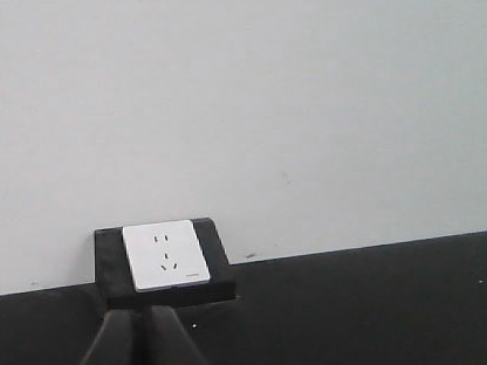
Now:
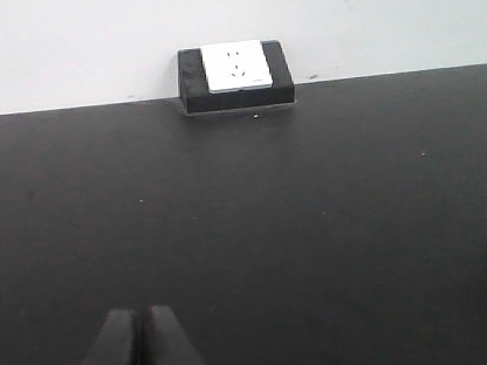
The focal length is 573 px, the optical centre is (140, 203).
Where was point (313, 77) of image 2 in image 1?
[250, 256]
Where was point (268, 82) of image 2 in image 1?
[205, 277]
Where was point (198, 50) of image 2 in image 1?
[119, 232]
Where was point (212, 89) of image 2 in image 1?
[138, 287]
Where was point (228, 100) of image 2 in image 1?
[158, 297]
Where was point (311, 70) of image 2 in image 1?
[249, 248]
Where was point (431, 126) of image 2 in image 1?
[410, 355]
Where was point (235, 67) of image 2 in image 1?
[165, 256]
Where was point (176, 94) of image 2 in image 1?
[92, 279]
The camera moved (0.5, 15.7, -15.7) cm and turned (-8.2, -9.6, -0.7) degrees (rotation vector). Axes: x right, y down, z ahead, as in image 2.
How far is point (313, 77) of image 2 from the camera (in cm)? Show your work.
Match in image 1: (250, 256)
Lens distortion: small
Corrected for the turn = (250, 256) rotated by (8.2, 9.6, 0.7) degrees = (353, 176)
Disparity in y = 176 - 77 = 99 px
Pixels from centre = 176 - 203 = -27 px
Depth = (focal length × move down - pixels from centre × move ahead) / disparity = (573 × 15.7 - (-27) × (-15.7)) / 99 = (8996.1 - 423.9) / 99 = 8572.2 / 99 = 86.6 cm
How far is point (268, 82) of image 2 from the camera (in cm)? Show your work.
Match in image 1: (205, 277)
Lens distortion: small
Corrected for the turn = (205, 277) rotated by (8.2, 9.6, 0.7) degrees = (304, 197)
Disparity in y = 197 - 82 = 115 px
Pixels from centre = 197 - 203 = -6 px
Depth = (focal length × move down - pixels from centre × move ahead) / disparity = (573 × 15.7 - (-6) × (-15.7)) / 115 = (8996.1 - 94.2) / 115 = 8901.9 / 115 = 77.4 cm
